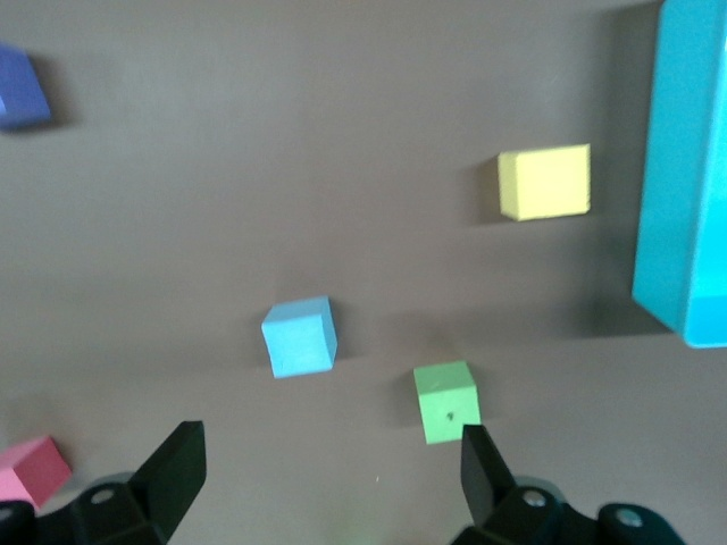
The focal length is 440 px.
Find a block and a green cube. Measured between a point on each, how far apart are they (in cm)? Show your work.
Block: pixel (543, 182), depth ≈ 39.3 cm
Green cube: pixel (445, 385), depth ≈ 46.7 cm
Gap in the image plane ≈ 21.4 cm
Depth gap = 46.7 − 39.3 = 7.4 cm
Distance = √(gap in the image plane² + depth gap²) = √(21.4² + 7.4²) = 22.6 cm
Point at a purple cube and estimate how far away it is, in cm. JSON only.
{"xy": [24, 105], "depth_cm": 40.9}
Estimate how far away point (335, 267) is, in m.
0.480
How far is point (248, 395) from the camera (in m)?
0.525
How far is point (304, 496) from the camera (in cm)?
56.5
